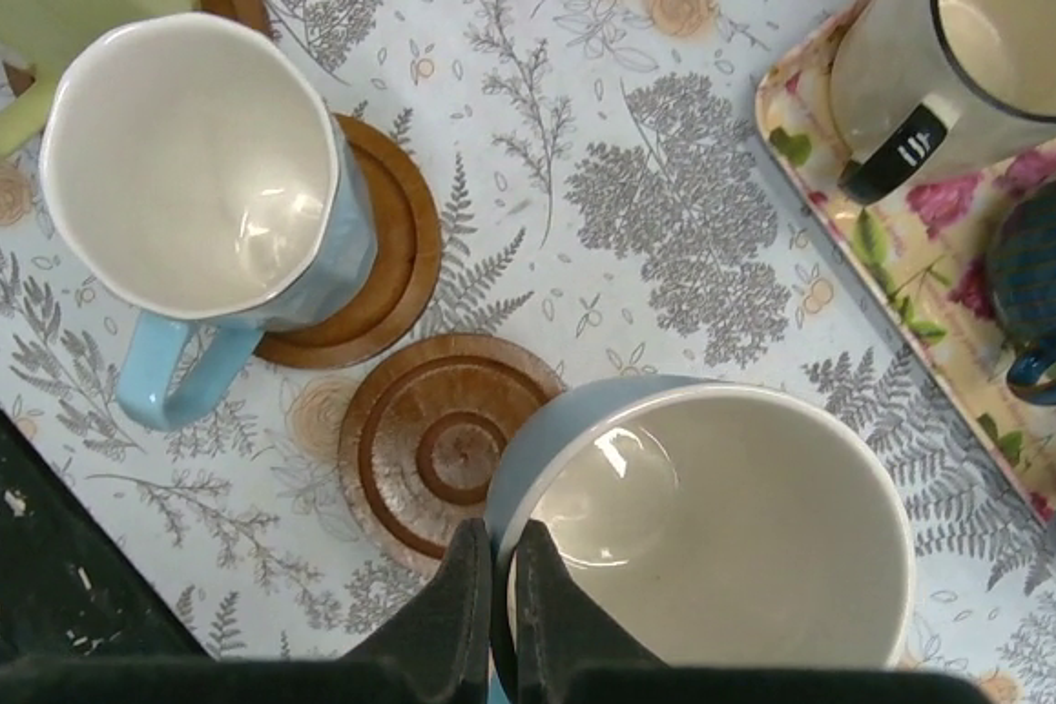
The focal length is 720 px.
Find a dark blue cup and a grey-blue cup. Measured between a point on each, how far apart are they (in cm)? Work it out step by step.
Dark blue cup: pixel (1044, 254), depth ≈ 27.8 cm
Grey-blue cup: pixel (723, 515), depth ≈ 19.5 cm
Difference across the image ≈ 17.8 cm
Depth difference = 27.8 - 19.5 = 8.3 cm
Distance = √(difference across the image² + depth difference²) = √(17.8² + 8.3²) = 19.6 cm
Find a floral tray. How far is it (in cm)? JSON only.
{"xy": [918, 245], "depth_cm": 32.1}
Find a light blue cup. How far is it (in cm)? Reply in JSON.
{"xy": [205, 183], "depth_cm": 26.6}
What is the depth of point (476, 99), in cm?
31.3
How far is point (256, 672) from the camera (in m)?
0.03
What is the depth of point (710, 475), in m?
0.20
